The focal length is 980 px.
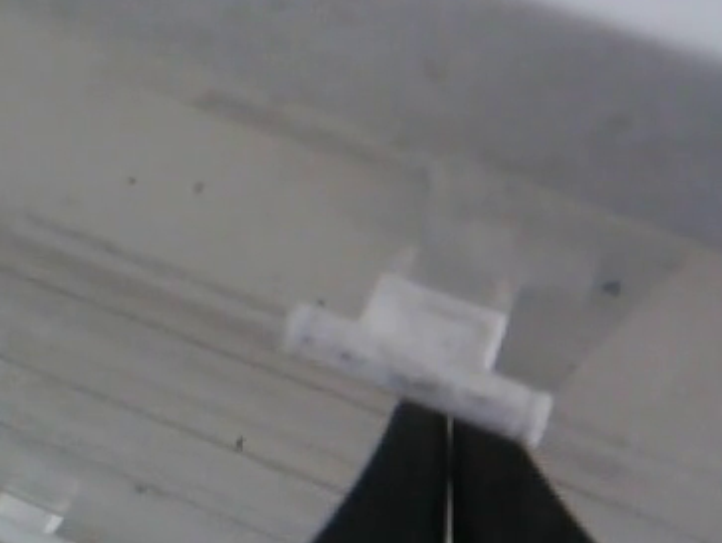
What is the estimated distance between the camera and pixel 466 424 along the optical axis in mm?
105

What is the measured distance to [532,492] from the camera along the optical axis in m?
0.093

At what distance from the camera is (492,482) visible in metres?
0.095

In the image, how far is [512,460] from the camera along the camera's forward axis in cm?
9.9

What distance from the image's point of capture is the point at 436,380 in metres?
0.102
